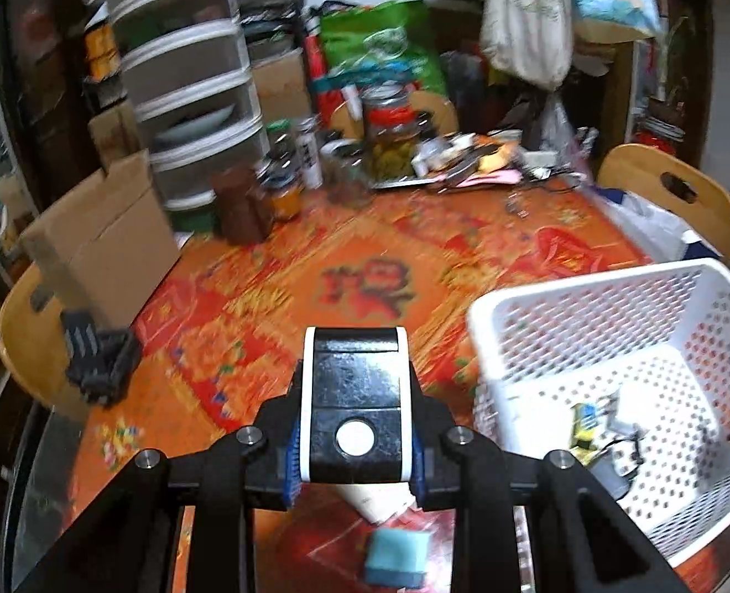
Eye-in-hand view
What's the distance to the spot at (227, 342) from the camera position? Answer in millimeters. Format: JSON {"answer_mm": 421}
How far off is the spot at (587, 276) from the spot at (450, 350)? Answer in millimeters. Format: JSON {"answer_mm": 179}
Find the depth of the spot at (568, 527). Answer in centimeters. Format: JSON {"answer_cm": 4.7}
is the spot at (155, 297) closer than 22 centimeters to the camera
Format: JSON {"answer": false}
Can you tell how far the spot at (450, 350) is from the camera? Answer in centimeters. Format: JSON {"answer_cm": 38.0}
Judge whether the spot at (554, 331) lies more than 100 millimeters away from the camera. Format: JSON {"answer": true}
